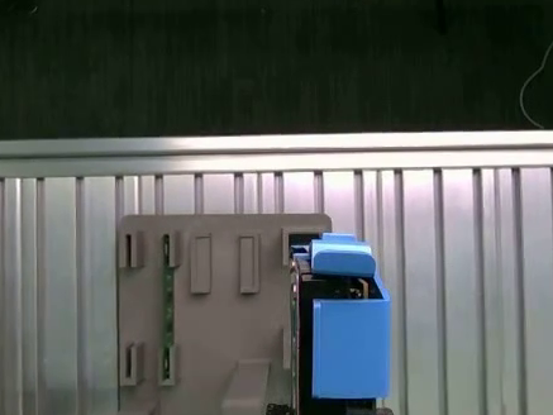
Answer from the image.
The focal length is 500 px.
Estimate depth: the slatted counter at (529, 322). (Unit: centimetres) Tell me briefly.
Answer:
The z-distance from the camera to the slatted counter at (529, 322) is 48.4 cm.
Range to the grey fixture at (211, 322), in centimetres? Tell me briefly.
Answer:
Measured from the camera, the grey fixture at (211, 322) is 48.8 cm away.
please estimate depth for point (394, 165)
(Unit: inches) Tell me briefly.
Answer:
The distance between the lens and point (394, 165) is 19.5 in.
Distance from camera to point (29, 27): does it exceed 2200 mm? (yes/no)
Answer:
no
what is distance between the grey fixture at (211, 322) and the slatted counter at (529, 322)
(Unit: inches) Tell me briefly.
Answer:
Going straight from the grey fixture at (211, 322) to the slatted counter at (529, 322) covers 12.4 in.
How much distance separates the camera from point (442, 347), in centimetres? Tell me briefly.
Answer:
Along the camera's viewing axis, point (442, 347) is 48.7 cm out.
